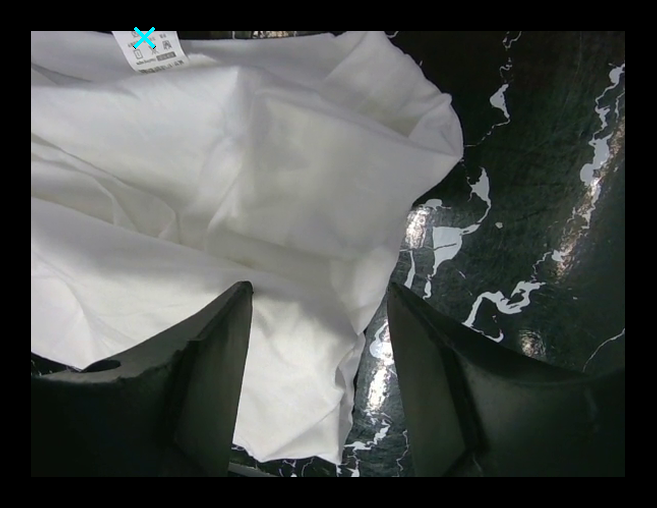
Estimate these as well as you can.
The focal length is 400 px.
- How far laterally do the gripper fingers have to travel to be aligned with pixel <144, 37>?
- 0.064 metres left
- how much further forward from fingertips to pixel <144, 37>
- 0.069 metres
